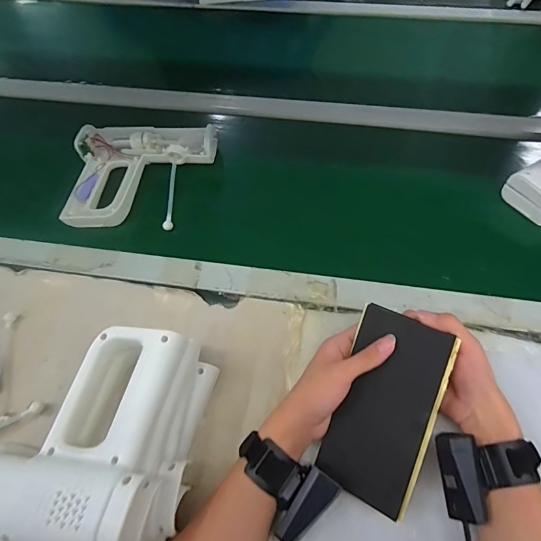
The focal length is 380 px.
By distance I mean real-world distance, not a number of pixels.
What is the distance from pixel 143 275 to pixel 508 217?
58.7cm

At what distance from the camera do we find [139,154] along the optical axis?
24.18 inches

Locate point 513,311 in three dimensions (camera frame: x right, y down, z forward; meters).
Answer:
(0.296, 0.049, 0.444)

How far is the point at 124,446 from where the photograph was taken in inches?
13.83

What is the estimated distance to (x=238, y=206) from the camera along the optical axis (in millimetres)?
607

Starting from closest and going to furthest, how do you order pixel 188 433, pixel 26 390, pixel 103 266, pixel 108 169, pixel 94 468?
pixel 94 468
pixel 188 433
pixel 26 390
pixel 103 266
pixel 108 169

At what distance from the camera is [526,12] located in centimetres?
73.3

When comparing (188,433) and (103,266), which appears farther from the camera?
(103,266)

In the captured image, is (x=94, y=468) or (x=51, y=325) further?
(x=51, y=325)

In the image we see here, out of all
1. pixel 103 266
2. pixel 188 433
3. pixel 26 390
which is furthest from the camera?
pixel 103 266

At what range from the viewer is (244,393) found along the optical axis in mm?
462

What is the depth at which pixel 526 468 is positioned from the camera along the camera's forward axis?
34.9 centimetres

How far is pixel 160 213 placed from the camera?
577mm

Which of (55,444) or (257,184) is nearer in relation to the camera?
(55,444)

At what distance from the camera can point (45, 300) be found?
1.778 feet

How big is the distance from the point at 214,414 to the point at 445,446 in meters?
0.243

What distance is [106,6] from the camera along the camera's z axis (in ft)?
3.194

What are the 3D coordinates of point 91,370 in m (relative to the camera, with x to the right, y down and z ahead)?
(-0.166, 0.091, 0.384)

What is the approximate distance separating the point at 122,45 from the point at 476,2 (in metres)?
0.923

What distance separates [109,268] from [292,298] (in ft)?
0.864

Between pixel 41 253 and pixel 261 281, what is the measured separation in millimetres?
321

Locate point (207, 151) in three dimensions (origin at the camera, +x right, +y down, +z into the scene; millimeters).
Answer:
(-97, -190, 598)

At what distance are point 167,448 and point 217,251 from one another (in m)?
0.291
